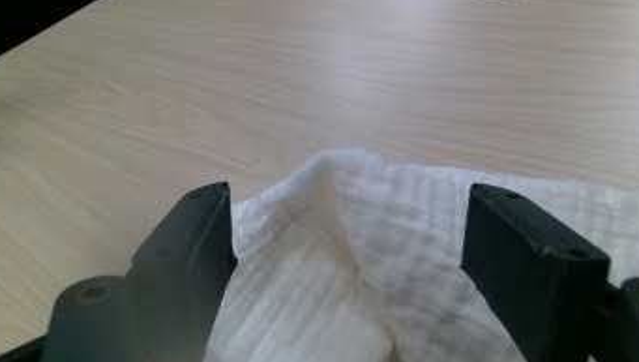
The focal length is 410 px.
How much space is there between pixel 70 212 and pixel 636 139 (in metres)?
0.344

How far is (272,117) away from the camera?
0.984 feet

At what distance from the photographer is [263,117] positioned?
30.2cm

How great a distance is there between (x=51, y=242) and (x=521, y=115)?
11.97 inches

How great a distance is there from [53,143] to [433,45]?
12.68 inches

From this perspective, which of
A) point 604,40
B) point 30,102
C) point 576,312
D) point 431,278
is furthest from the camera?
point 30,102

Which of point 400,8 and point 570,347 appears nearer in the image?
point 570,347

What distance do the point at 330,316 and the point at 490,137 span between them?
0.145 meters

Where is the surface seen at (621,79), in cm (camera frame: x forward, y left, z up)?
(25.7, -18.9, 6.3)

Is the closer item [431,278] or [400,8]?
[431,278]

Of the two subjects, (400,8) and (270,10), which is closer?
(400,8)

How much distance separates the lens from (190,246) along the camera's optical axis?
0.240 ft

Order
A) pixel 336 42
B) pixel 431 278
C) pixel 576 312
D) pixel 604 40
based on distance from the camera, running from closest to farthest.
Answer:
1. pixel 576 312
2. pixel 431 278
3. pixel 604 40
4. pixel 336 42

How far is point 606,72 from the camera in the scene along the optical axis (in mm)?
264

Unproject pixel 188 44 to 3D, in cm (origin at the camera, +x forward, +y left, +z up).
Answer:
(41.8, 13.5, 14.1)

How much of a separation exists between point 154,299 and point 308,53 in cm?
31.6

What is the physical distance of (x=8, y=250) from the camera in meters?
0.255

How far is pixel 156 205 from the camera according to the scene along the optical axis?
25.5 centimetres

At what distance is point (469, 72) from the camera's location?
0.292 meters

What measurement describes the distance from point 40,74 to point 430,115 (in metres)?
0.427

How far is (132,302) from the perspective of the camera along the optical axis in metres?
0.062

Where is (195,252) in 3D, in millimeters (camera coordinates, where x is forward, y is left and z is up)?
(74, 23, -13)

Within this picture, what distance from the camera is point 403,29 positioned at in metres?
0.352
